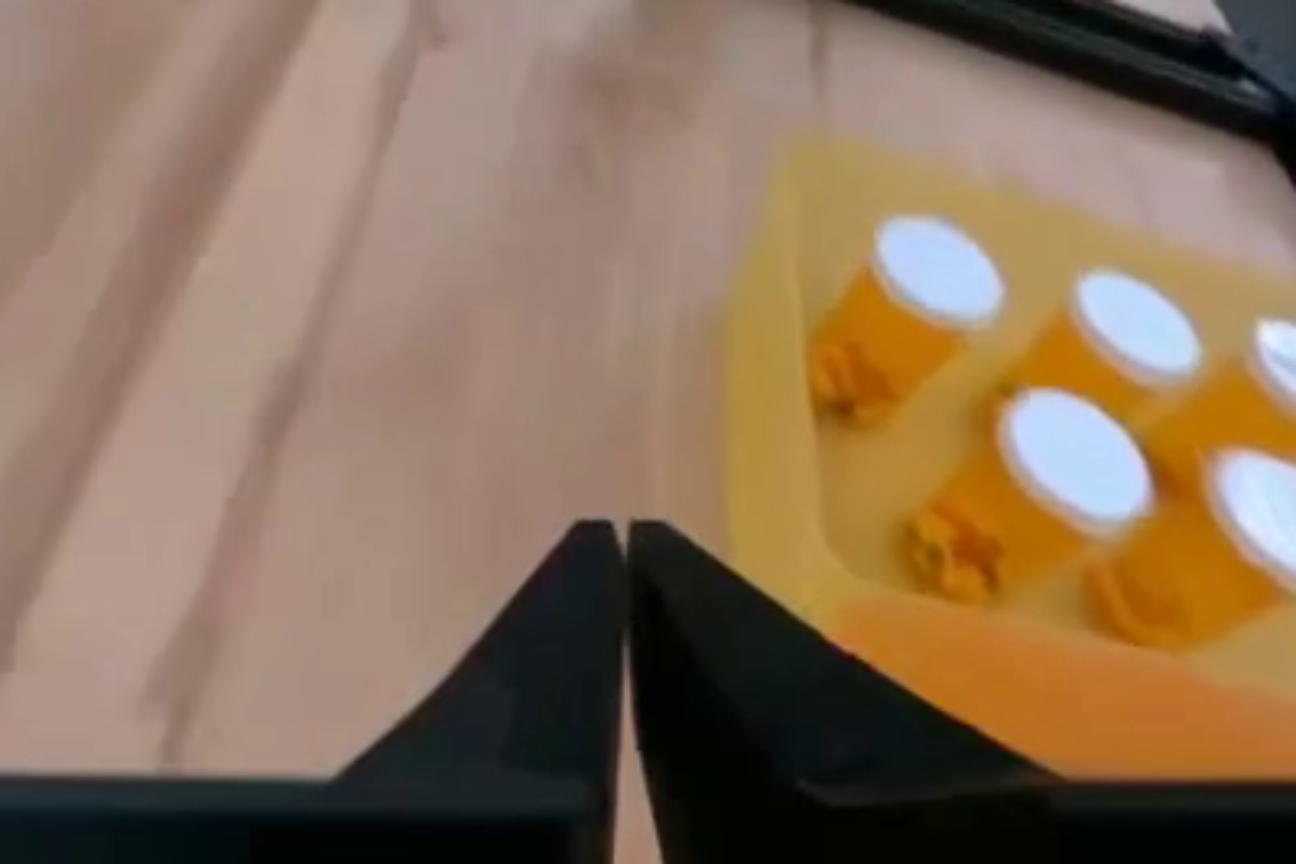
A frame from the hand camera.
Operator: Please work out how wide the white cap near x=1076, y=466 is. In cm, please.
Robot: Around 4.6 centimetres, I'd say.
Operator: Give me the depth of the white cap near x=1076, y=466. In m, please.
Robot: 0.300 metres or so.
